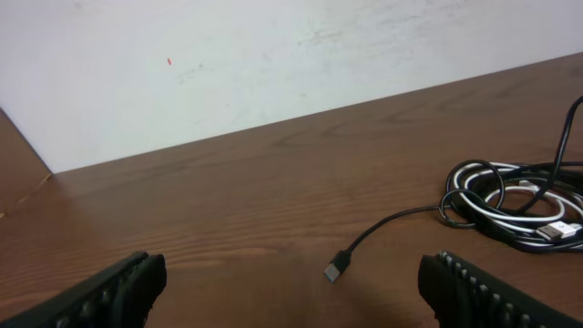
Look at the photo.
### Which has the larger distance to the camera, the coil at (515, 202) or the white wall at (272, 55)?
The white wall.

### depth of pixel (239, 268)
Around 31.3 cm.

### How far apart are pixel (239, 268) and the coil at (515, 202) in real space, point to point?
Around 29.5 cm.

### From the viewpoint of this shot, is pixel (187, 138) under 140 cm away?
Yep.

